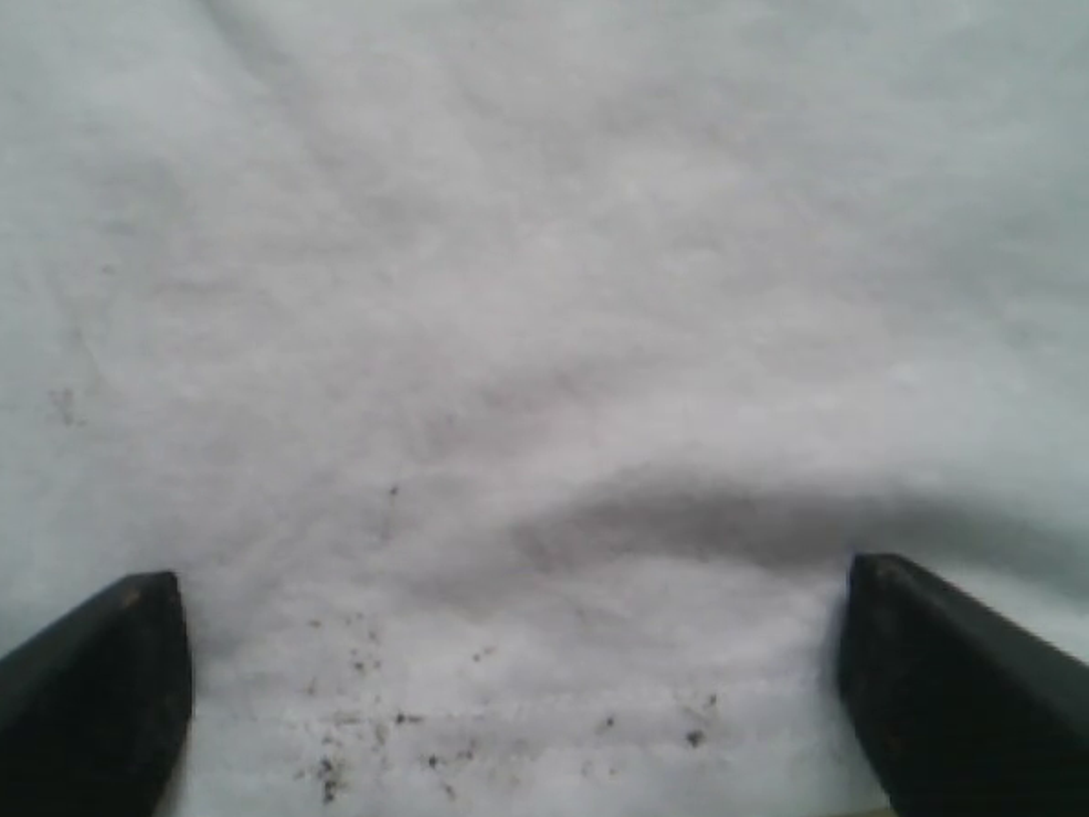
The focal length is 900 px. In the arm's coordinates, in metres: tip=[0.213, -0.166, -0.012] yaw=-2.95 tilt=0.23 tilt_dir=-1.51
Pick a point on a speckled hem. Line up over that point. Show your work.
Speckled hem: at (505, 706)
Spot straight below the gripper: (512, 620)
Offset right in the picture ~ -0.001 m
Offset up in the picture ~ -0.011 m
Picture right, in the arm's axes = (cos(yaw), sin(yaw)) = (cos(-2.95), sin(-2.95)) = (-0.982, -0.190)
Picture up, in the arm's axes = (-sin(yaw), cos(yaw)) = (0.190, -0.982)
Move = offset right * picture right + offset up * picture up = -0.001 * (-0.982, -0.190) + (-0.011) * (0.190, -0.982) = (-0.001, 0.011) m
Target = tip + move = (0.213, -0.166) + (-0.001, 0.011) = (0.212, -0.155) m
Distance to move = sqrt((-0.001)**2 + 0.011**2) = 0.011 m
Lined up before moving (within 0.02 m)? 0.011 < 0.02, so yes
